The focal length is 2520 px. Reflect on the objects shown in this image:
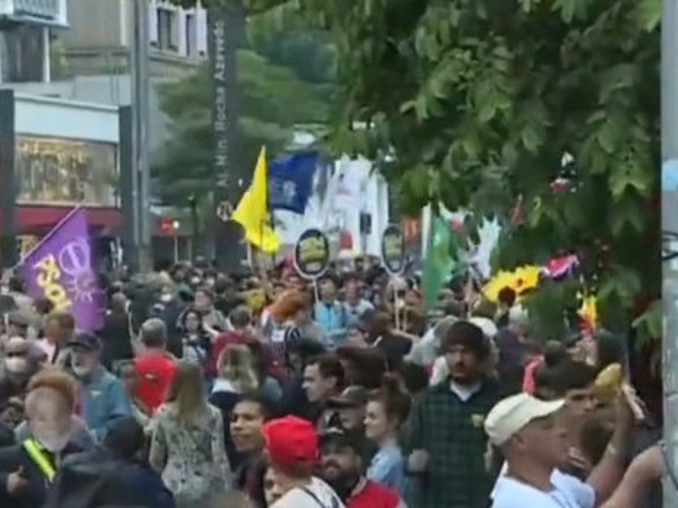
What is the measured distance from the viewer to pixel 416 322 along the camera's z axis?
2600 cm

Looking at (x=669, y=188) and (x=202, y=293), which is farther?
(x=202, y=293)

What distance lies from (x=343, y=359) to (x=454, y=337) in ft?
6.35

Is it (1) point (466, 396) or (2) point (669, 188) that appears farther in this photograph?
(1) point (466, 396)

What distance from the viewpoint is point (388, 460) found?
12681 mm

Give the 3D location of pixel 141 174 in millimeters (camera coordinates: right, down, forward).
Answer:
(-2952, -1182, 37633)

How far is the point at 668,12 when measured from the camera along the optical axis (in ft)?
31.0

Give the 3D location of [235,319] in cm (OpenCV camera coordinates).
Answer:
(-92, 58, 2232)

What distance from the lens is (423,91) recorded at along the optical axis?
1097 cm

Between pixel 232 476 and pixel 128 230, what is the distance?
3246 centimetres

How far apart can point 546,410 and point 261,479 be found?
3.28m

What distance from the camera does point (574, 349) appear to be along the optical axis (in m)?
15.5

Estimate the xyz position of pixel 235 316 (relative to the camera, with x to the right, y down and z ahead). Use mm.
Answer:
(-925, 560, 22427)

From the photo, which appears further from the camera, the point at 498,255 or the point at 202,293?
the point at 202,293

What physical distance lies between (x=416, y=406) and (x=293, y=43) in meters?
62.0

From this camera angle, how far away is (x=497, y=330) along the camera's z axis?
19014 mm

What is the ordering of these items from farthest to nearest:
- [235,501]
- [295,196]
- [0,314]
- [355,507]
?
[295,196] > [0,314] > [355,507] > [235,501]

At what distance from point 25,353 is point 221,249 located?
5061cm

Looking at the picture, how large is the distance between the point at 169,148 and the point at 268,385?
56.6 m

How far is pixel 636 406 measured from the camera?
350 inches

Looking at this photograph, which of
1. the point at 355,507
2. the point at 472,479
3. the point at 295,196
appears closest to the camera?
the point at 355,507

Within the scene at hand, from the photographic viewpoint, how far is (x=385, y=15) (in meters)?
11.7

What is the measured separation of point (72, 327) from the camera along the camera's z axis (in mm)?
17834
